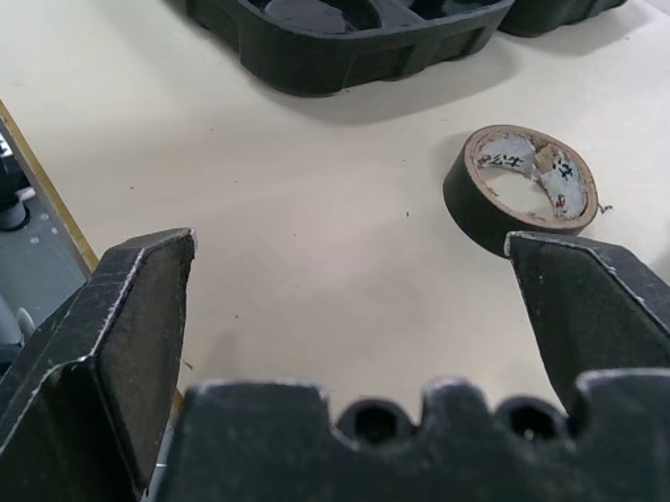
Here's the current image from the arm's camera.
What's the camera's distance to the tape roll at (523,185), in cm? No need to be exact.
about 18 centimeters
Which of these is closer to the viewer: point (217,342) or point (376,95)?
point (217,342)
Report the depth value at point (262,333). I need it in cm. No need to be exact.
about 13 centimeters
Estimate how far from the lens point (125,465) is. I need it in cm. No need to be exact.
about 6 centimeters
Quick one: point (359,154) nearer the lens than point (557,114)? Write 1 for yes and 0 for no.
1
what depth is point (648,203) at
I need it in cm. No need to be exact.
about 20 centimeters
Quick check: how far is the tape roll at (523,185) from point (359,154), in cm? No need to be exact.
about 6 centimeters
